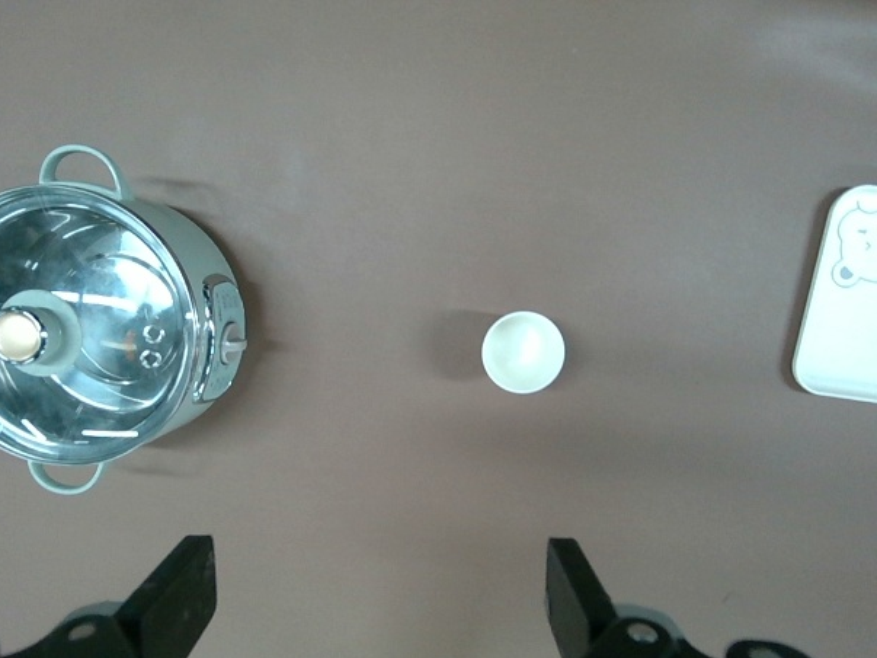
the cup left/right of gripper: right
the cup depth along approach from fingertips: 15.3 inches
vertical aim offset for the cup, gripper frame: 1.5 inches up
